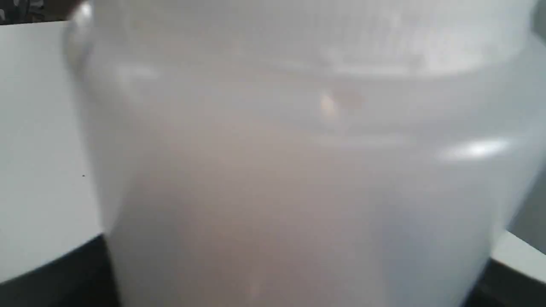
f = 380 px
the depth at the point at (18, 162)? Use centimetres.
36.0 centimetres

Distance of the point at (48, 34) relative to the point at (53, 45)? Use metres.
0.046 metres

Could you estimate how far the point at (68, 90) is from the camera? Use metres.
0.482 metres

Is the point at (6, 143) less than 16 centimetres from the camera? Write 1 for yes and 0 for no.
0

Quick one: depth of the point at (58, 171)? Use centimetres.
35.9 centimetres

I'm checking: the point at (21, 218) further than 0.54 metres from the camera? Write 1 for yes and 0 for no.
0

